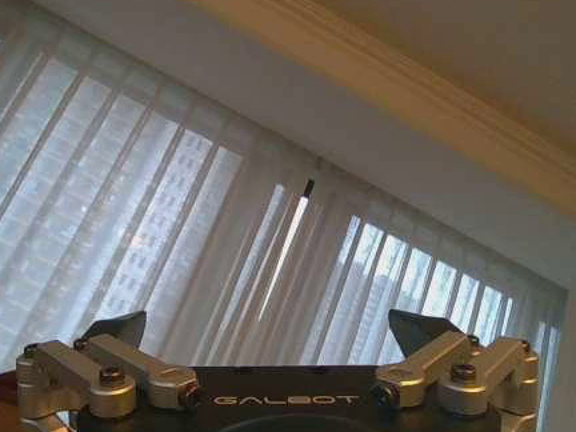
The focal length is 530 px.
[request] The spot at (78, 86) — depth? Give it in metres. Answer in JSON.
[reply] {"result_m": 2.52}
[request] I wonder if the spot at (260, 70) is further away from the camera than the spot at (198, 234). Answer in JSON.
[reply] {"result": false}
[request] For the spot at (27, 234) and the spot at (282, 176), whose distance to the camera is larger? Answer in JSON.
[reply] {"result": "spot at (282, 176)"}
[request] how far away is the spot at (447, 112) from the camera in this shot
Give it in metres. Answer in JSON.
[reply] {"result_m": 2.11}
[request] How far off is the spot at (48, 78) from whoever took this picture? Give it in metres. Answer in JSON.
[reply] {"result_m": 2.48}
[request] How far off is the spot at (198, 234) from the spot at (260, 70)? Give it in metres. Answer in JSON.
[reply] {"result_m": 0.93}
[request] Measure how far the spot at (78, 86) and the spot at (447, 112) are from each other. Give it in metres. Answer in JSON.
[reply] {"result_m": 1.74}
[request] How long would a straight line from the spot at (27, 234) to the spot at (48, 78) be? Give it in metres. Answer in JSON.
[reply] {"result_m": 0.78}
